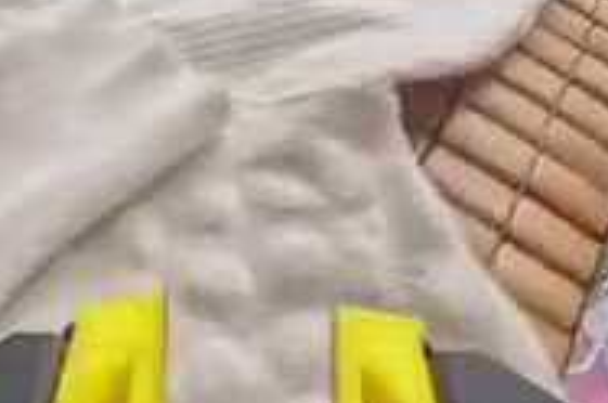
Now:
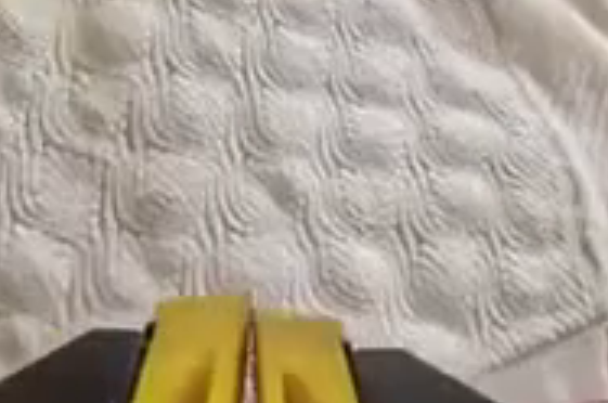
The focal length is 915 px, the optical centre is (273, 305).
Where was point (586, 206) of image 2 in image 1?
out of view
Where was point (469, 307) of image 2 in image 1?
out of view
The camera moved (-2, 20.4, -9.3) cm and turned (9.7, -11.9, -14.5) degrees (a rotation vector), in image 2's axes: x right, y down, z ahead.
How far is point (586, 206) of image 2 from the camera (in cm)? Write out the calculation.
Match in image 1: out of view, so can't triangulate
Depth ≈ 32.4 cm
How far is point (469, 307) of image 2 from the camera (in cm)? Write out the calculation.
Match in image 1: out of view, so can't triangulate
Depth ≈ 29.6 cm
